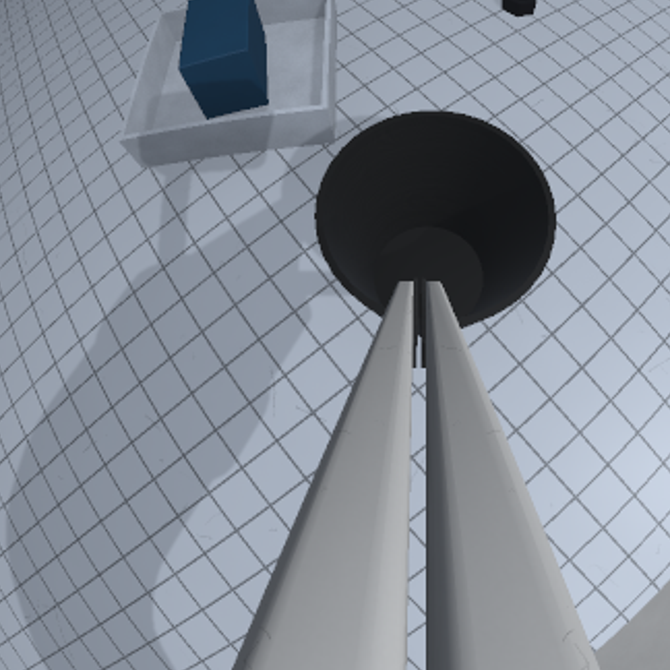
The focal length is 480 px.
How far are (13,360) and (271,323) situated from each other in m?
0.19

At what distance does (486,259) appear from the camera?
23.5 centimetres

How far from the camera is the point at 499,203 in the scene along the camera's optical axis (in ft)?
0.66

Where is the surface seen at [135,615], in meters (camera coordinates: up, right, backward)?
(-0.167, -0.124, -0.238)

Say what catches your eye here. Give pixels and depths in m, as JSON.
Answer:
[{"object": "nut", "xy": [518, 7], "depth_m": 0.273}, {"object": "block", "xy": [224, 52], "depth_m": 0.238}, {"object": "cup", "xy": [437, 214], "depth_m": 0.241}, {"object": "tray", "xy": [284, 85], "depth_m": 0.291}]

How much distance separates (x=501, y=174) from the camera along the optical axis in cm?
18.8

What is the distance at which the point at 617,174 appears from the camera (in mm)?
247

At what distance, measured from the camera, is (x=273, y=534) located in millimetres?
237

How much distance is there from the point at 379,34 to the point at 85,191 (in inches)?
9.41

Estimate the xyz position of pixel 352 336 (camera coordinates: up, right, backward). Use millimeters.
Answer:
(-1, 9, -252)

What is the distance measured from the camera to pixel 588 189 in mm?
248

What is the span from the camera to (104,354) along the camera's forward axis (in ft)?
0.89

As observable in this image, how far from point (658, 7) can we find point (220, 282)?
1.370ft

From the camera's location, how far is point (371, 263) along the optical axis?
24.5 centimetres
